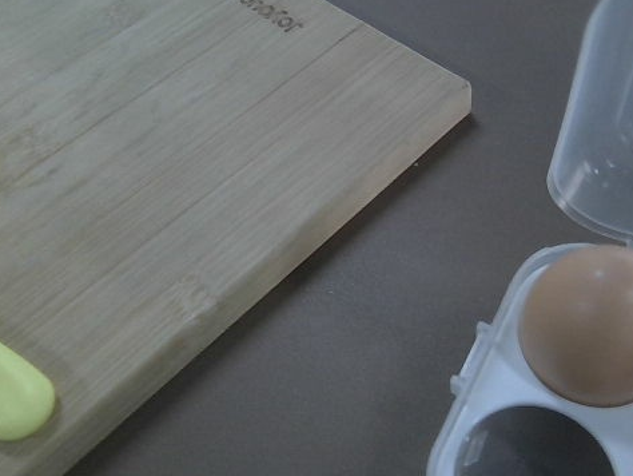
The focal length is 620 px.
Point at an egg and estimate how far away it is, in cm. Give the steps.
Position in the image: (600, 325)
Edge pixels: (588, 404), (611, 245)
Size in the image = √((611 - 588)² + (404 - 245)²) = 161 px
Actual size ≈ 4.5 cm
Distance from the camera = focal length × actual size / size in the image = 620 × 4.5 / 161 = 17.3 cm
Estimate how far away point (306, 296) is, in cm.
23.3
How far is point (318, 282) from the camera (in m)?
0.236
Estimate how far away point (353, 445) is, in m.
0.202
